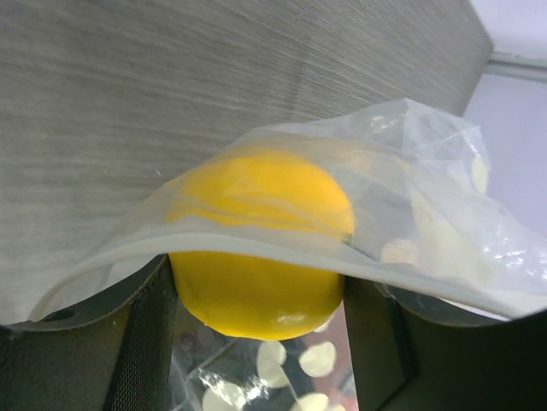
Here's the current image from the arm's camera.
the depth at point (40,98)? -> 16.8 cm
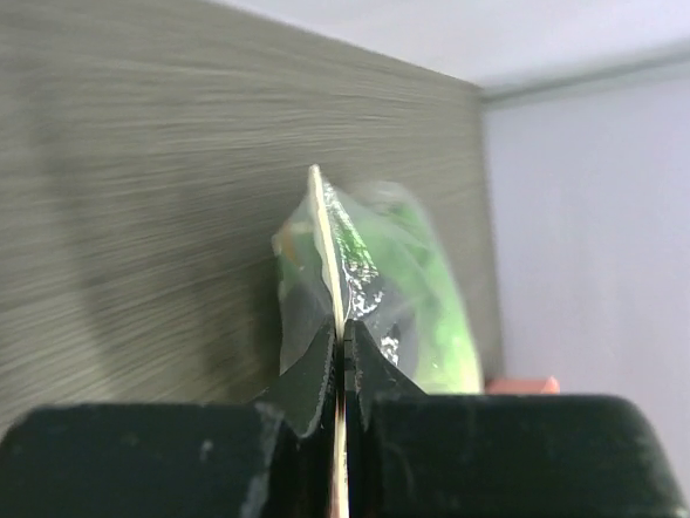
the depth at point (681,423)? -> 66.3 cm
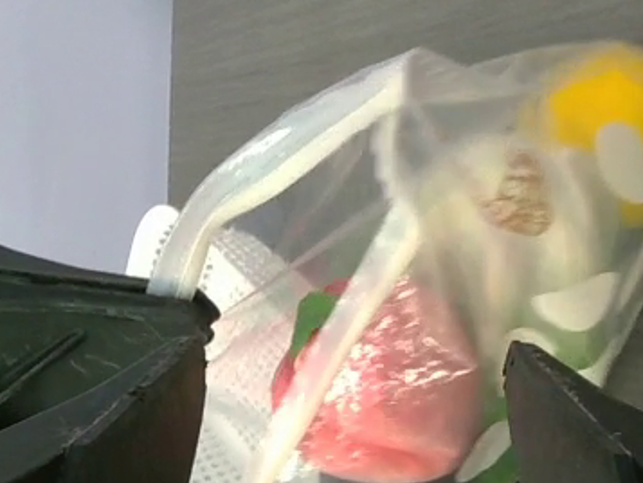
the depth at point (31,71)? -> 75.6 cm
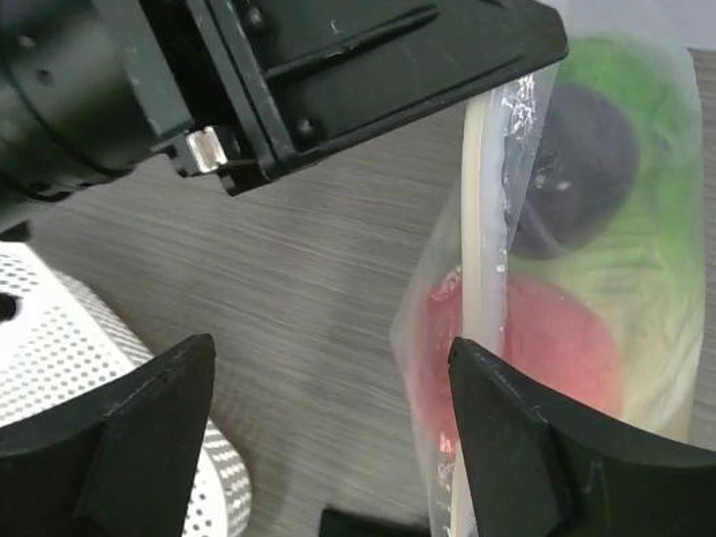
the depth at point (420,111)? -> 14.0 cm
